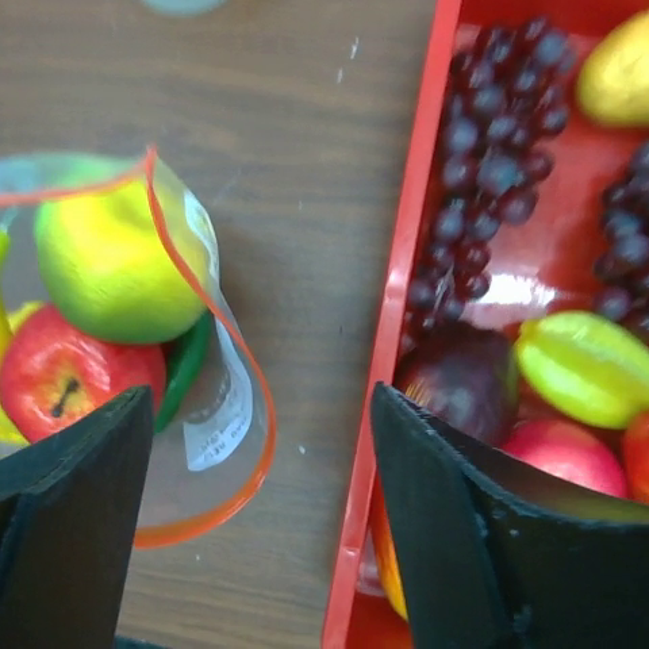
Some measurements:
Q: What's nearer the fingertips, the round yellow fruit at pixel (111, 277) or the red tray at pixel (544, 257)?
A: The round yellow fruit.
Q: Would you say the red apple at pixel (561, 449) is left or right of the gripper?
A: Right.
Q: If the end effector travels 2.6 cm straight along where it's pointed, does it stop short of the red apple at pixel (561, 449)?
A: Yes.
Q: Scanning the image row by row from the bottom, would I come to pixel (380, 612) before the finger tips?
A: Yes.
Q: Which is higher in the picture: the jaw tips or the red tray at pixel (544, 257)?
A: The red tray at pixel (544, 257).
